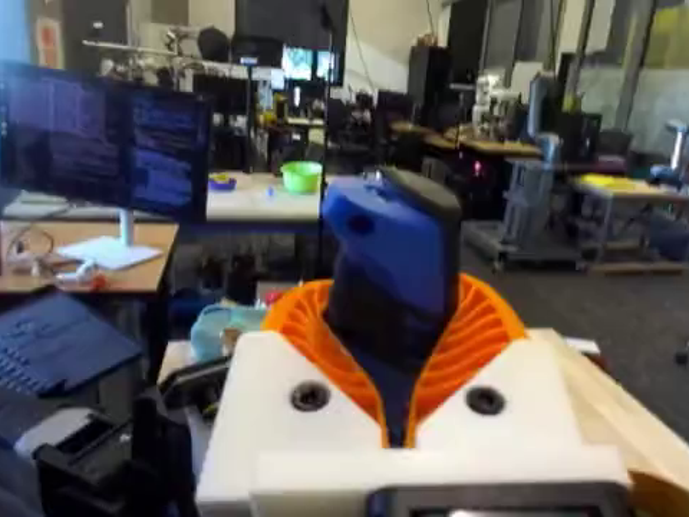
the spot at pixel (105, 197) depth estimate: 155 cm
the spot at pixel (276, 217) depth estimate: 217 cm
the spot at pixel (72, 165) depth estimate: 154 cm
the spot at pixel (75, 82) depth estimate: 146 cm
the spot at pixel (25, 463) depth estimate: 42 cm
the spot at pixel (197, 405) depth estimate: 34 cm
